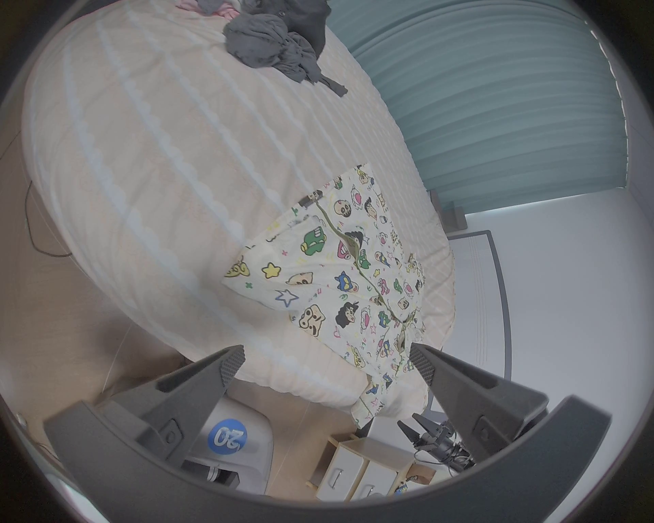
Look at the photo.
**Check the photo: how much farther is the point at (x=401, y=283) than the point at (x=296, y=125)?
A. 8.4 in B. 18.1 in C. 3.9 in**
A. 8.4 in

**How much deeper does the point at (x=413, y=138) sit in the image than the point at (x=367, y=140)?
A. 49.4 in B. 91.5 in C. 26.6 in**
C. 26.6 in

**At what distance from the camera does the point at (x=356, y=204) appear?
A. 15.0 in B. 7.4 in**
A. 15.0 in

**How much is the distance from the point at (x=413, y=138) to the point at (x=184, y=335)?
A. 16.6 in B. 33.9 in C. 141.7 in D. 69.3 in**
D. 69.3 in

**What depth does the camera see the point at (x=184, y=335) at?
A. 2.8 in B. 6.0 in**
B. 6.0 in

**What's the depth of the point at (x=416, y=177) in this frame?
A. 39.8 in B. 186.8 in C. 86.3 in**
A. 39.8 in

